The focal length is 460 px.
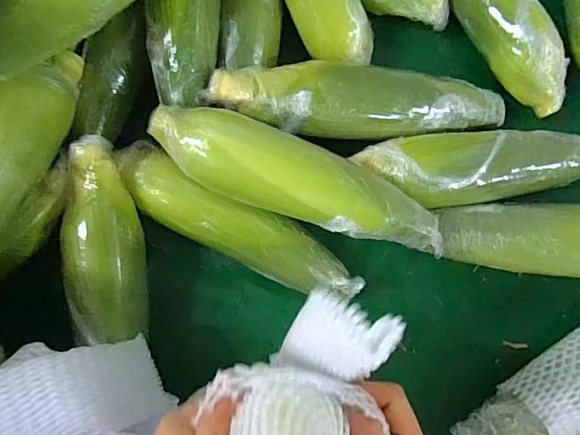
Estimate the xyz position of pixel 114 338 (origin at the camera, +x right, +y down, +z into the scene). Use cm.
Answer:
(-14.0, 9.7, 37.5)

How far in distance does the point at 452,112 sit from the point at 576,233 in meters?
0.151

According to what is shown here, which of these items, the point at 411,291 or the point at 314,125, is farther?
the point at 411,291

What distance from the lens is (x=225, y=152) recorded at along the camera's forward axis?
341 mm

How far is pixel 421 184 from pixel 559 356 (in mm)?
196

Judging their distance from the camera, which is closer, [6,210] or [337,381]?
[337,381]

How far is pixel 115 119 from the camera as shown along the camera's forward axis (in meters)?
0.419

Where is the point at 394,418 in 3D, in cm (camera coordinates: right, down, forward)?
(6.5, 12.5, 28.7)

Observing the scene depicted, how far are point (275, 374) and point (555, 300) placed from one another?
0.318 metres

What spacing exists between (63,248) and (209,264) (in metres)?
0.127

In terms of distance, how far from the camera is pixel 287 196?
13.86 inches

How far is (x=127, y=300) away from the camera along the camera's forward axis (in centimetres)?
38.4

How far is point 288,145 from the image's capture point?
0.347m

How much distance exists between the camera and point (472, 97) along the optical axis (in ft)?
1.369

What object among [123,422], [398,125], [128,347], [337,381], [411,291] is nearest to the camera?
[337,381]

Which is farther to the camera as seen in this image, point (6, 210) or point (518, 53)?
point (518, 53)

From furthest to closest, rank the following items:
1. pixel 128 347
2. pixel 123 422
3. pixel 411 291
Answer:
1. pixel 411 291
2. pixel 128 347
3. pixel 123 422

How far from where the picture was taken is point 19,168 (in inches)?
13.74

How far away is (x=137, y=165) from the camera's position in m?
0.400

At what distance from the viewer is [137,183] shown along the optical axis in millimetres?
392

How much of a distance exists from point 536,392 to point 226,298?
28.3 cm

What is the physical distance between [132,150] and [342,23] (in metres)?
0.217

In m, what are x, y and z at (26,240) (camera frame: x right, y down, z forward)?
(-0.217, 0.019, 0.388)
